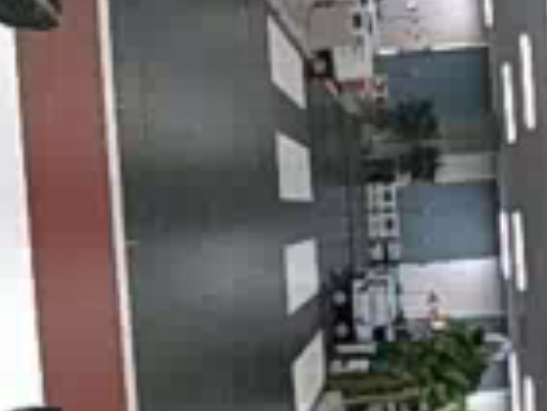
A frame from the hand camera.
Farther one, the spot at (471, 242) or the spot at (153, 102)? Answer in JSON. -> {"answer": "spot at (471, 242)"}
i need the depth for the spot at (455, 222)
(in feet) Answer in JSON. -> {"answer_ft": 32.1}
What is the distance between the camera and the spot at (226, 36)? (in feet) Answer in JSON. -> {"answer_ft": 17.6}
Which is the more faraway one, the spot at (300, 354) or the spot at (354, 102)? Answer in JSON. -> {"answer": "spot at (354, 102)"}
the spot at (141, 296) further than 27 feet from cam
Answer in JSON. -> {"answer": false}
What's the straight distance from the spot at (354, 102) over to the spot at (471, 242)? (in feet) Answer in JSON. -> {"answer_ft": 7.3}
